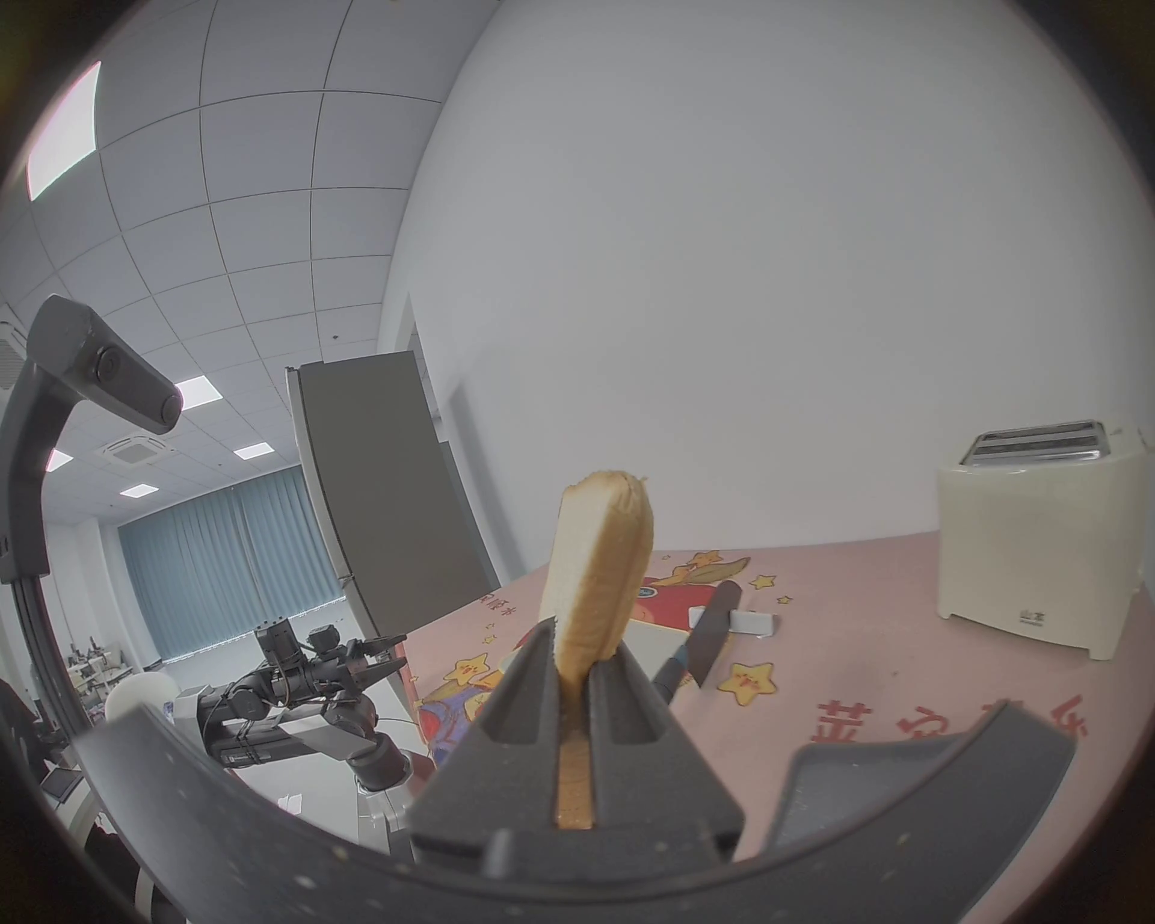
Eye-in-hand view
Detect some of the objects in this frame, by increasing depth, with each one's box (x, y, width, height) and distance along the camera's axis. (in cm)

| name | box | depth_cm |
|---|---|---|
| black knife | [652, 581, 89, 123] | 29.7 |
| white rectangular object | [688, 606, 89, 30] | 32.7 |
| gray refrigerator | [286, 352, 211, 285] | 101.1 |

